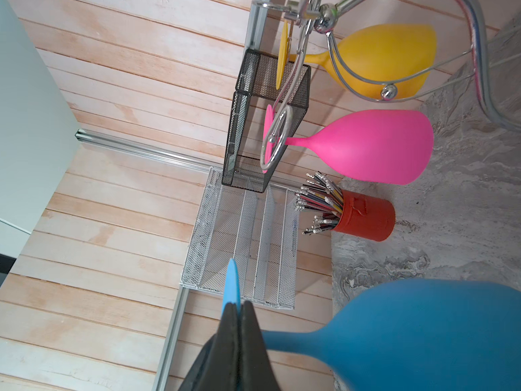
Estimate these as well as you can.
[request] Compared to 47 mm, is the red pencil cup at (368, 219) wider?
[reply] Yes
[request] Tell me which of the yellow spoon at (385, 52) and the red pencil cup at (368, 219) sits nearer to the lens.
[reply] yellow spoon
